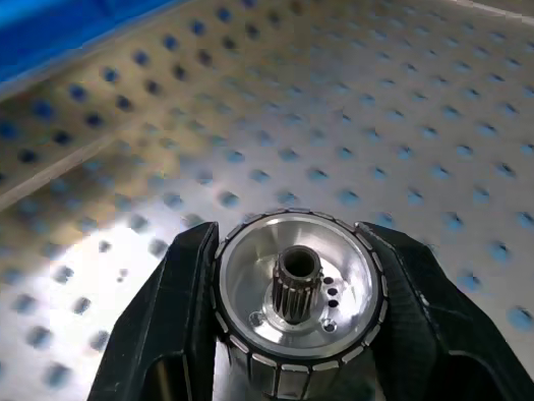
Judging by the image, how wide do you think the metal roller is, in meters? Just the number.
0.033

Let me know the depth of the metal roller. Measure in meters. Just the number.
0.075

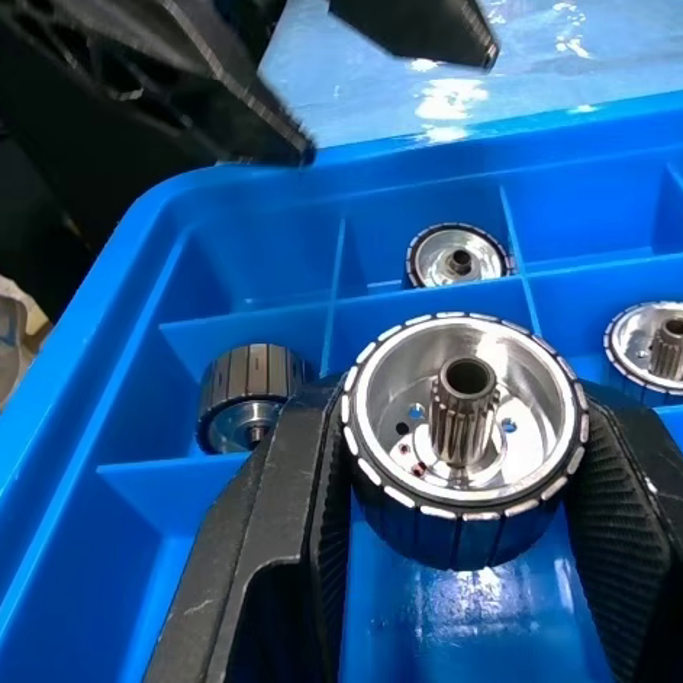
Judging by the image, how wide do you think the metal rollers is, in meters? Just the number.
0.032

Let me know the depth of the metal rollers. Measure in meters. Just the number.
0.076

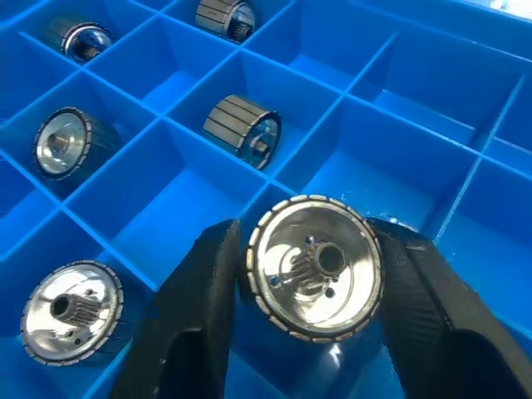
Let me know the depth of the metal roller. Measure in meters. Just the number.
0.088

